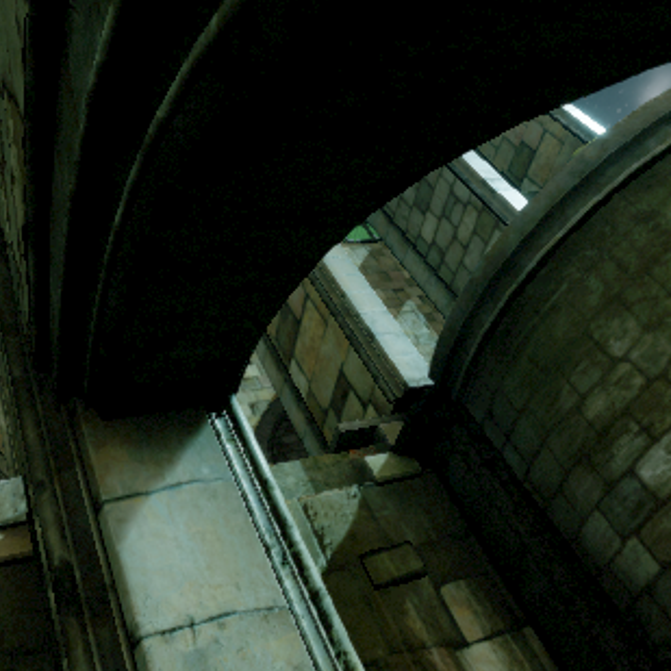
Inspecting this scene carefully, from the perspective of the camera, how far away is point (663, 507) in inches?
216

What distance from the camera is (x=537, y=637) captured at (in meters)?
6.30

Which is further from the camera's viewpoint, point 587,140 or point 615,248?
point 587,140

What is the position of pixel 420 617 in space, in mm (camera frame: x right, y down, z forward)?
(778, 2634, 6167)

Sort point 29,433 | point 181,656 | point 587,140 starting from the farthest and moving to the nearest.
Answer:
point 587,140
point 29,433
point 181,656

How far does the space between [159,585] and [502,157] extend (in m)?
18.5

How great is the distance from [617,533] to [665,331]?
1705 millimetres

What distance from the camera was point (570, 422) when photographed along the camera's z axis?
627cm

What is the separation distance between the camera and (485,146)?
1972cm

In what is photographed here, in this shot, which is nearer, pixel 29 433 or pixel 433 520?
pixel 29 433

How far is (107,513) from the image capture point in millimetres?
2176

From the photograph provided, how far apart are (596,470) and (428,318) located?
13.6 metres

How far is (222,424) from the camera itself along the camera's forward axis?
9.09 feet

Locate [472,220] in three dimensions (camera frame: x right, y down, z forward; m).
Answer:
(2.50, -2.01, 13.50)

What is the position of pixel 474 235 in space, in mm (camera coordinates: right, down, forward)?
(2540, -1733, 13471)

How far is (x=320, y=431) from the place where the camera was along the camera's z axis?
10271mm

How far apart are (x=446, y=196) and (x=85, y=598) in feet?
42.3

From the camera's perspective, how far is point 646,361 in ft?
19.0

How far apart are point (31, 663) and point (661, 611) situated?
199 inches

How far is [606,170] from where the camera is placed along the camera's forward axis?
6.55 meters

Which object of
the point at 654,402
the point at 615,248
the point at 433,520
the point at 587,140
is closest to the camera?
the point at 654,402

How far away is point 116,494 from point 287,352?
886cm

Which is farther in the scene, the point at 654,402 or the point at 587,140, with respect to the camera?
the point at 587,140
